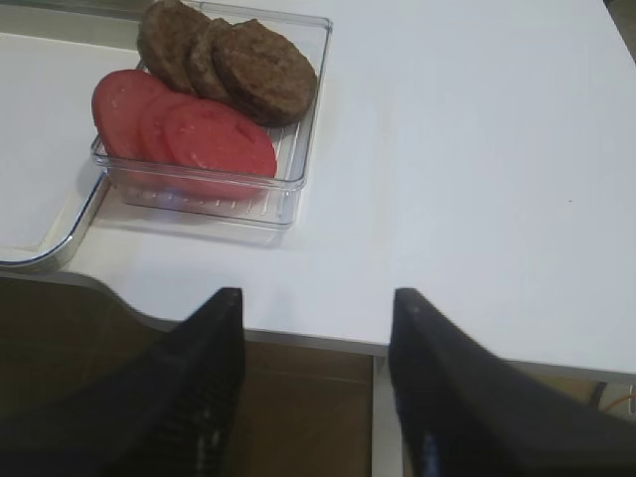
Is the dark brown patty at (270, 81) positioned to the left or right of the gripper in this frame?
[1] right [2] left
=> [2] left
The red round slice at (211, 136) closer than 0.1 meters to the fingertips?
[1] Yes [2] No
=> [2] No
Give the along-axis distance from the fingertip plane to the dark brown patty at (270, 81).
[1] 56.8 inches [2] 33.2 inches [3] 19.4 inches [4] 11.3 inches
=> [4] 11.3 inches
